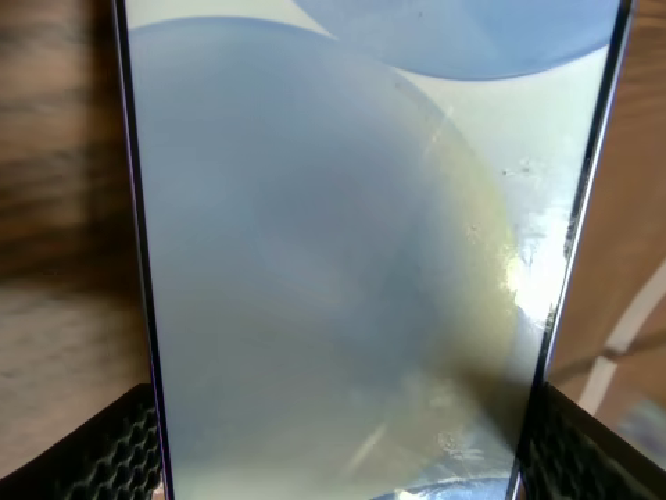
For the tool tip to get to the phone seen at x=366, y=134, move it 0.7 cm right, 5.7 cm up and 0.4 cm forward.
